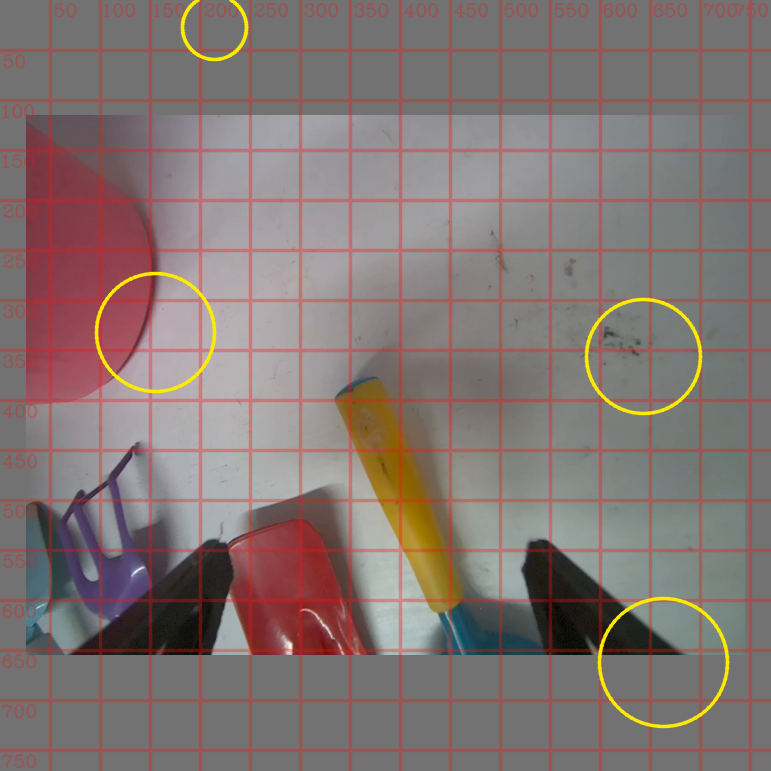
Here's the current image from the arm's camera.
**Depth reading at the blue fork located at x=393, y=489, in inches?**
Somewhere near 5.4 in.

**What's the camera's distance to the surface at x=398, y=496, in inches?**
Roughly 5.4 in from the viewpoint.

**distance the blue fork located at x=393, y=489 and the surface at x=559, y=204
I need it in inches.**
I get 5.9 in.

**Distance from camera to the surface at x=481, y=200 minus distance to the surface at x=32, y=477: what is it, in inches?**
Just about -2.9 in.

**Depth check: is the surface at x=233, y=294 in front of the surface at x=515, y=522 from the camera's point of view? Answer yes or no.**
No

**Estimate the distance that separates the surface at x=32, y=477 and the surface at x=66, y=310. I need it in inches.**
approx 6.4 in

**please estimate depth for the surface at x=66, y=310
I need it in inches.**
It's about 6.4 in away.

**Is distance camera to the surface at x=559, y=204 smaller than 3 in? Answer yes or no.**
No

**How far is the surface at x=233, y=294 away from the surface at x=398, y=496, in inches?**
Roughly 6.1 in in a straight line.

